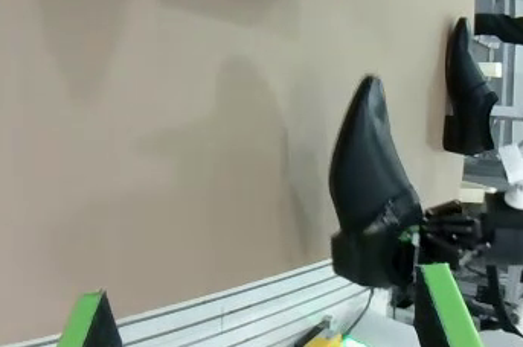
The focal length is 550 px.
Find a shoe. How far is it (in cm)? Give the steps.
Location: (473, 101)
Opposite edges: (446, 86), (488, 87)
Span in pixels = √((488 − 446)² + (87 − 86)²) = 42 px
True span ≈ 8.3 cm
Distance = focal length × true span / span in pixels = 550 × 8.3 / 42 = 108.7 cm
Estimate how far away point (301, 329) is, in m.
0.99
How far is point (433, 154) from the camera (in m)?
1.04
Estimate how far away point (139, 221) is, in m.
0.52
